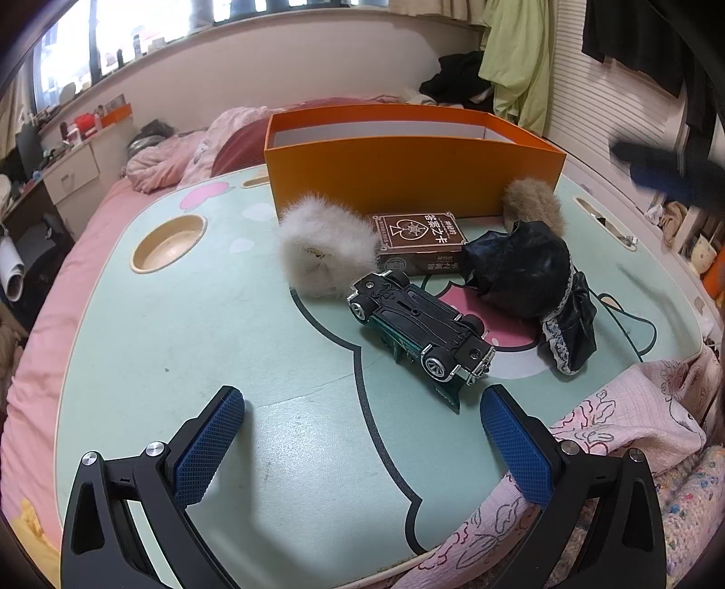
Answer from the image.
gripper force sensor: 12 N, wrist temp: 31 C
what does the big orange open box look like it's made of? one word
Cardboard
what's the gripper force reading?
12 N
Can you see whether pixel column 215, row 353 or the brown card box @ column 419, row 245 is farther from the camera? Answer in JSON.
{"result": "brown card box @ column 419, row 245"}
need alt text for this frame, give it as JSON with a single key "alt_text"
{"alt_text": "Robot gripper over a pale green table with an upside-down toy car, fluffy balls, a small brown box, a shiny black cloth item and an orange open box."}
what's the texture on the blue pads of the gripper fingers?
They have a fine grid of small raised dots.
